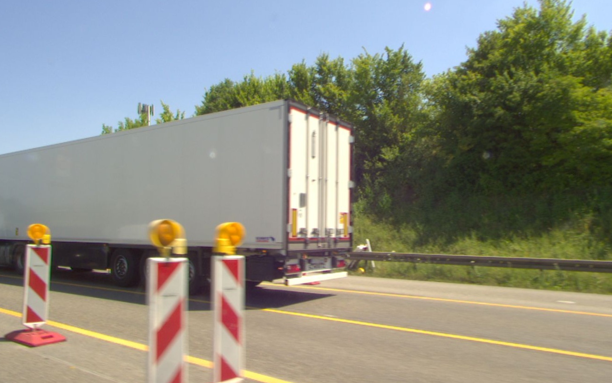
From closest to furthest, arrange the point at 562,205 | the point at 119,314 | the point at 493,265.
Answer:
the point at 119,314, the point at 493,265, the point at 562,205

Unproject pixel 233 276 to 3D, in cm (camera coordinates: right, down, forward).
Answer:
(-63, 71, 394)

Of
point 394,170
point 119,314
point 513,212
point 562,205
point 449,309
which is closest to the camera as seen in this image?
point 119,314

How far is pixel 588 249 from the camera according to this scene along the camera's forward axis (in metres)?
14.8

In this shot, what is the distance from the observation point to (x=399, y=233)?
2025cm

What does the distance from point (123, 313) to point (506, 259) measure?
10545mm

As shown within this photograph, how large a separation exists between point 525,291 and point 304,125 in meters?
7.48

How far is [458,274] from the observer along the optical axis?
14.3m

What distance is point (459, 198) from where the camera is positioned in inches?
828

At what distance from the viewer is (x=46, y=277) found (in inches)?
254

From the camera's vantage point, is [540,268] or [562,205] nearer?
[540,268]

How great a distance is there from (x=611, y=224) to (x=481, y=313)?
34.1 ft

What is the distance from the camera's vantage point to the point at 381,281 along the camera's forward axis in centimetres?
1391

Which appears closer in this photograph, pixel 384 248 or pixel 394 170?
pixel 384 248

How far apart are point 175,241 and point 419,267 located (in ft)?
26.6

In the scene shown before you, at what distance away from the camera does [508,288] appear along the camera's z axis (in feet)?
40.3

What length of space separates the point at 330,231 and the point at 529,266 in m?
7.00

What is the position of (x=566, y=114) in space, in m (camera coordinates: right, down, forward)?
(10.23, -2.87, 18.00)

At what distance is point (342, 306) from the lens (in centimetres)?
912

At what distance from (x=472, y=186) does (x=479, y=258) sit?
26.6ft

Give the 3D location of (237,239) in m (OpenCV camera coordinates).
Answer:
(-1.46, 0.99, 9.76)

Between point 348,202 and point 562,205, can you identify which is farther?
point 562,205

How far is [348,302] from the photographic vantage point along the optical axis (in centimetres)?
957
